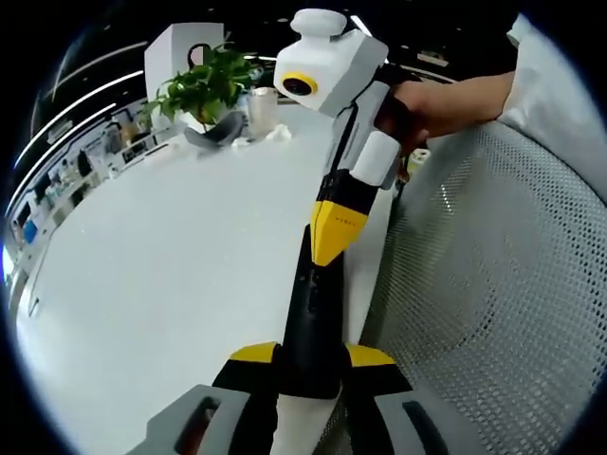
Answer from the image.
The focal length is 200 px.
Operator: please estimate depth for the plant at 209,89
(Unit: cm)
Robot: 36.3 centimetres
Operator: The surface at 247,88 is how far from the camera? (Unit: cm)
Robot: 40.9 centimetres
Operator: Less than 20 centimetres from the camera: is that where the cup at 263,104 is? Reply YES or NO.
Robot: NO
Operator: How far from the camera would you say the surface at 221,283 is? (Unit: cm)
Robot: 16.5 centimetres
